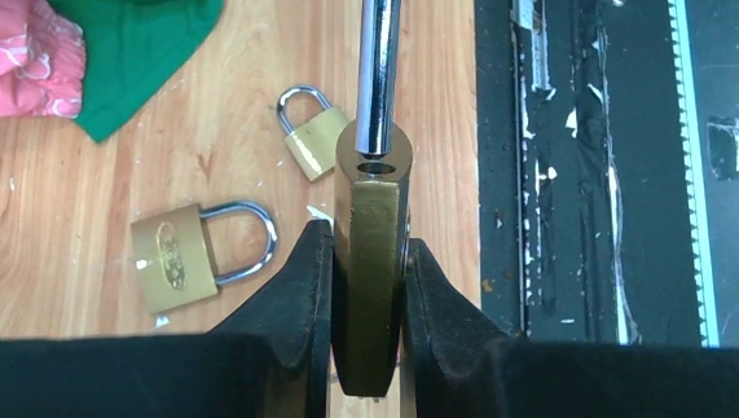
**Question:** Say the depth of the spot at pixel (4, 321). (Unit: inches) Answer in a sentence.
**Answer:** In this image, the depth of the spot at pixel (4, 321) is roughly 16.0 inches.

**Question:** How long would a straight line from the spot at pixel (451, 210) to the spot at pixel (638, 60) be? (Unit: inches) Answer in a sentence.
**Answer:** From the spot at pixel (451, 210) to the spot at pixel (638, 60) it is 7.2 inches.

**Question:** What depth would a depth sensor at the camera report for the spot at pixel (638, 60)? (Unit: inches) Answer in a sentence.
**Answer:** The camera is separated from the spot at pixel (638, 60) by 16.2 inches.

**Question:** Tell me the distance from the camera to the spot at pixel (685, 20). (Unit: inches) Answer in a sentence.
**Answer:** The estimated depth of the spot at pixel (685, 20) from the camera is 16.3 inches.

